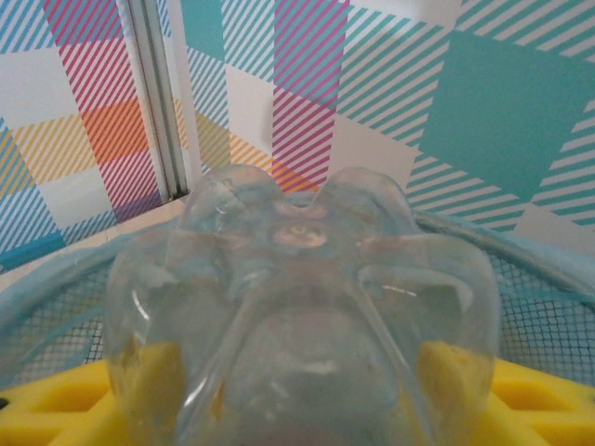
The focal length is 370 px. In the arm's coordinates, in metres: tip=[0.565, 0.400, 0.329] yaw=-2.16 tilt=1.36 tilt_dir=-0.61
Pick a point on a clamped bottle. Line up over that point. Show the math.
Clamped bottle: at (297, 308)
Where the gripper would land: (298, 362)
Gap right in the picture ≈ -0.002 m
Gap up in the picture ≈ -0.005 m, after correcting for the viewing angle (in raw pixels, the point is above the landing spot)
Picture right, in the arm's axes = (cos(yaw), sin(yaw)) = (cos(-2.16), sin(-2.16)) = (-0.556, -0.831)
Picture up, in the arm's axes = (-sin(yaw), cos(yaw)) = (0.831, -0.556)
Move = gap right · picture right + gap up · picture up = -0.002 · (-0.556, -0.831) + (-0.005) · (0.831, -0.556) = (-0.003, 0.004) m
Target = tip + move = (0.565, 0.400) + (-0.003, 0.004) = (0.562, 0.404) m
Distance to move = √((-0.003)² + 0.004²) = 0.005 m
Lined up to begin with (within 0.02 m)? 0.005 < 0.02, so yes
